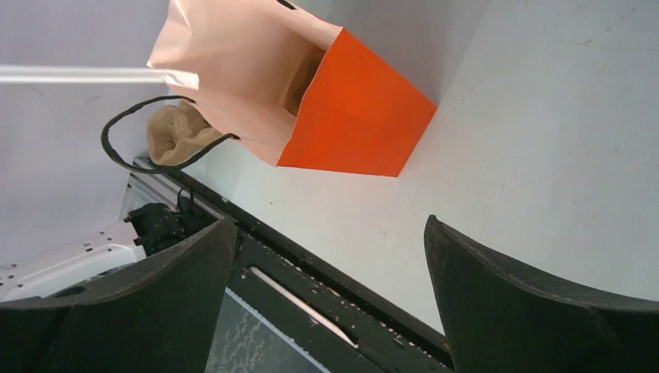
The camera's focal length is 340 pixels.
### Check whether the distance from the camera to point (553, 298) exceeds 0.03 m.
Yes.

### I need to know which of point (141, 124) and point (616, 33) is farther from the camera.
Point (141, 124) is deeper.

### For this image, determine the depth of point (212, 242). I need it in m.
0.120 m or so.

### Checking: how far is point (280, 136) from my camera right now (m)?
Around 0.361 m.

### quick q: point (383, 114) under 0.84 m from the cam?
Yes.

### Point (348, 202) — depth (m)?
About 0.525 m.

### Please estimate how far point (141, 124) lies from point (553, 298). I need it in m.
Just about 0.913 m.

